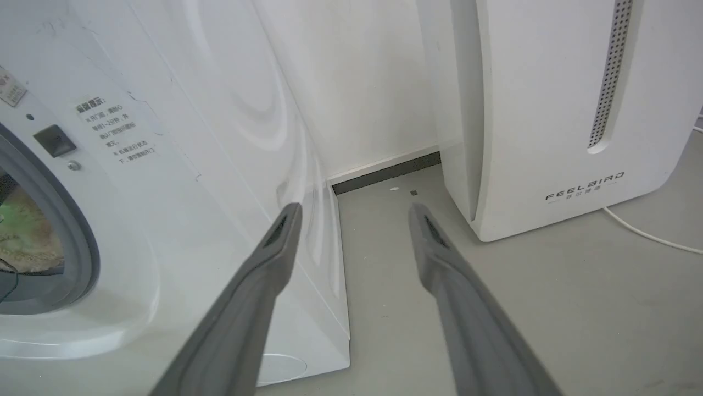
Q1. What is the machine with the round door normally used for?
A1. Washing clothes

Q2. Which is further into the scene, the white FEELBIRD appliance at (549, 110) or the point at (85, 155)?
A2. the white FEELBIRD appliance at (549, 110)

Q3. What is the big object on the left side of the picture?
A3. It is a white front-loading washing machine.

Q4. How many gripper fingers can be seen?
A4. Two

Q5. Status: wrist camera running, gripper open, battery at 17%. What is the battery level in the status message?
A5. 17%

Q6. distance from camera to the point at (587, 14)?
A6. 304 mm

